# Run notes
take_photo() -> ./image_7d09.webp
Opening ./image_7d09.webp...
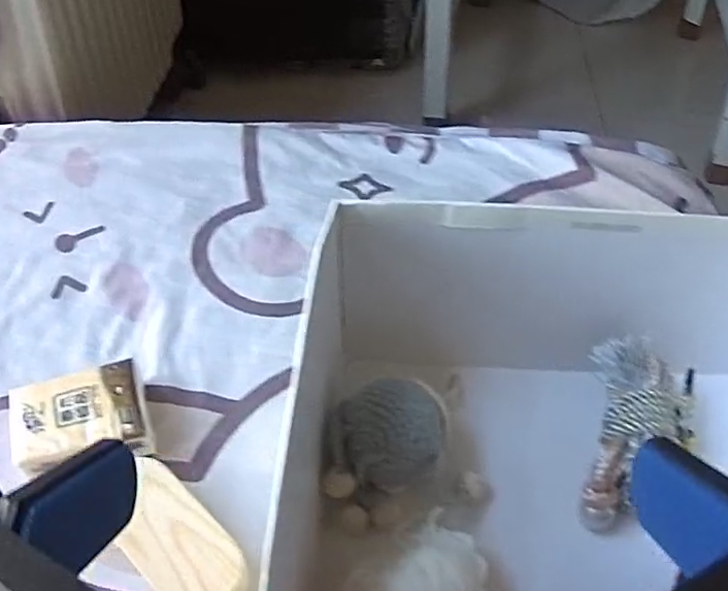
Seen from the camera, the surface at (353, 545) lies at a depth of 35 cm.
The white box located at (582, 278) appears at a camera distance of 37 cm.
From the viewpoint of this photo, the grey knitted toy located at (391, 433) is 34 cm away.
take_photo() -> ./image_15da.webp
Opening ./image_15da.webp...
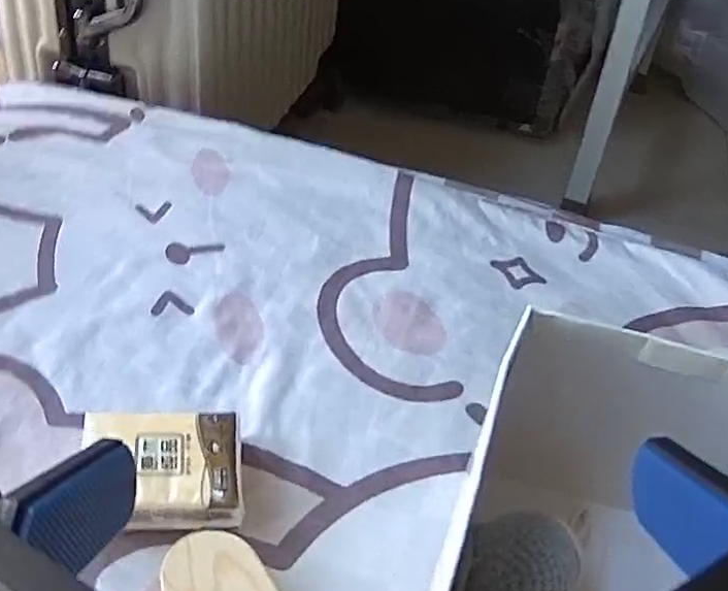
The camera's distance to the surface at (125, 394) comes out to 39 cm.
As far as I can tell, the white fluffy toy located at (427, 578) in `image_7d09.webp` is 29 cm from the camera.
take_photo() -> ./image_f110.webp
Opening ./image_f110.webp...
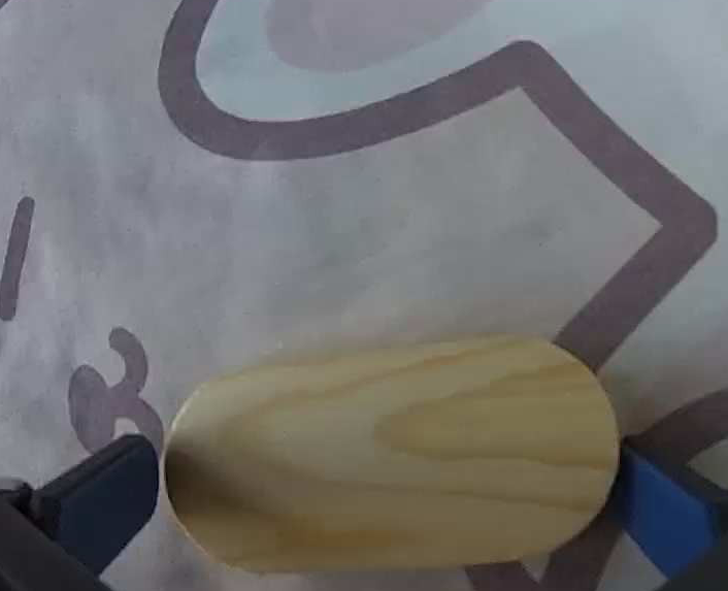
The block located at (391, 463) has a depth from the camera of 12 cm.
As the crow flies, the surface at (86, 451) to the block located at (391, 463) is 10 cm.
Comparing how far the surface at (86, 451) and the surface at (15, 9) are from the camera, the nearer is the surface at (86, 451).
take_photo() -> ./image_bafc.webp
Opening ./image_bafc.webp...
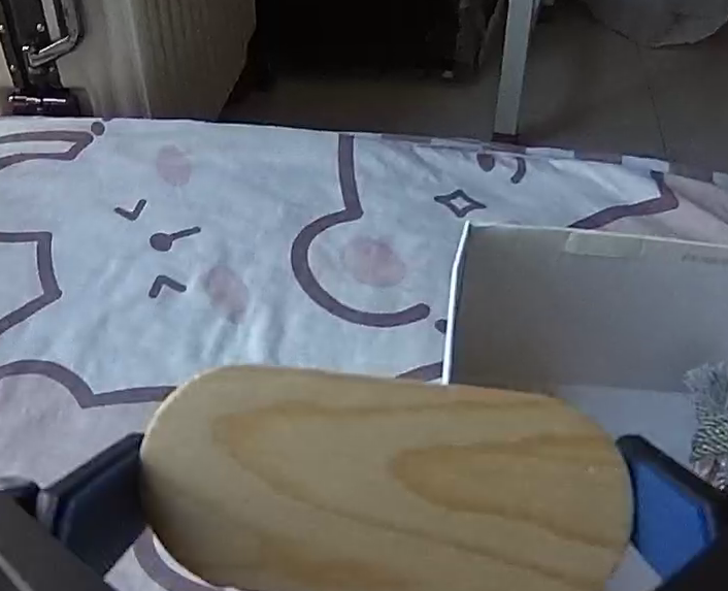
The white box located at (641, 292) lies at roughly 37 cm from the camera.
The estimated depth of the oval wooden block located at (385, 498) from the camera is 12 cm.
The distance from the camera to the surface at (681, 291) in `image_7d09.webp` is 37 cm.
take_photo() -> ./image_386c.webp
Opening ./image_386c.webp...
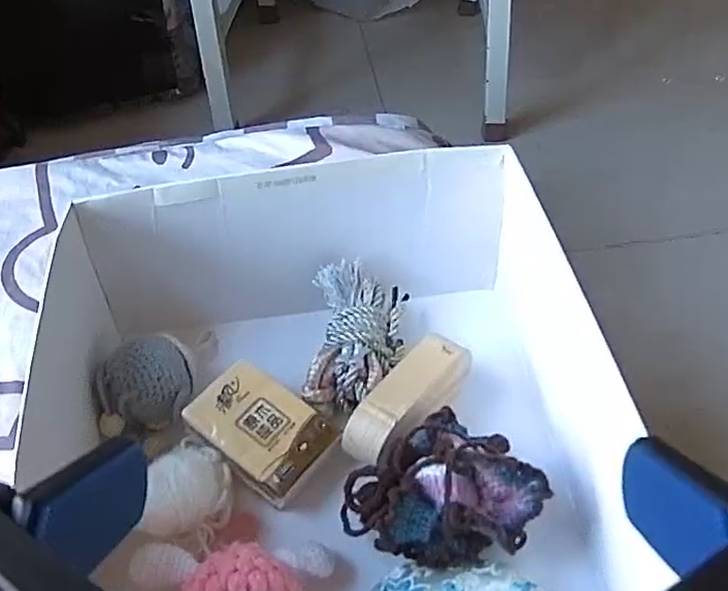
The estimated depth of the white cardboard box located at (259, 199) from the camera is 44 cm.
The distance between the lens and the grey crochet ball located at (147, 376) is 41 cm.
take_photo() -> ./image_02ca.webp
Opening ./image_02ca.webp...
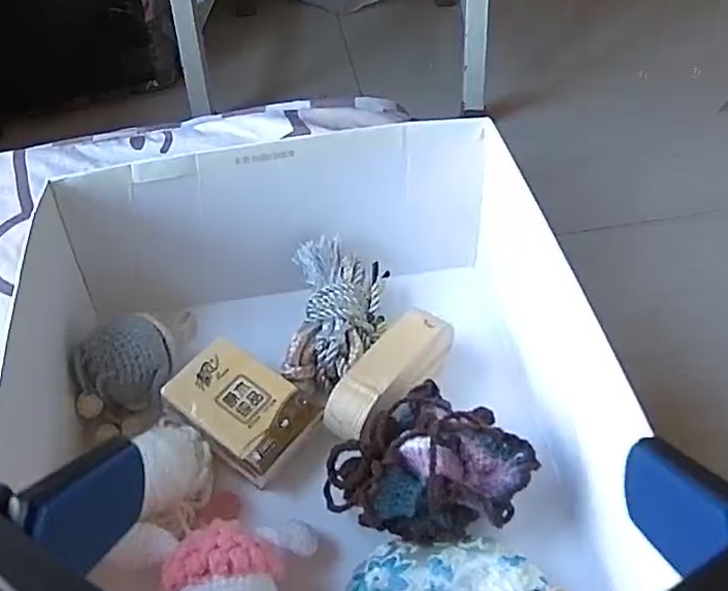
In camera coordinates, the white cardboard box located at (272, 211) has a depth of 45 cm.
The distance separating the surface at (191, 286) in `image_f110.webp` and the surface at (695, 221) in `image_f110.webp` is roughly 12 cm.
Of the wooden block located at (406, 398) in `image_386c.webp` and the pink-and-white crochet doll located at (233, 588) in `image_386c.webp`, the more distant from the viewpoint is the wooden block.
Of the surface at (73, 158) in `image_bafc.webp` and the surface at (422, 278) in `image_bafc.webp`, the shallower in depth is the surface at (422, 278) in `image_bafc.webp`.
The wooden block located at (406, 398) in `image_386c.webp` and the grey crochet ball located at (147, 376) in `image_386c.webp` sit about 14 cm from each other.
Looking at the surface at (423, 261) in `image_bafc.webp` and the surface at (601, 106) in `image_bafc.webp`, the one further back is the surface at (601, 106) in `image_bafc.webp`.
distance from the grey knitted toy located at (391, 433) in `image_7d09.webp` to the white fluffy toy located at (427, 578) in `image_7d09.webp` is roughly 7 cm
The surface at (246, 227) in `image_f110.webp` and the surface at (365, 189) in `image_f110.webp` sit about 3 cm from each other.
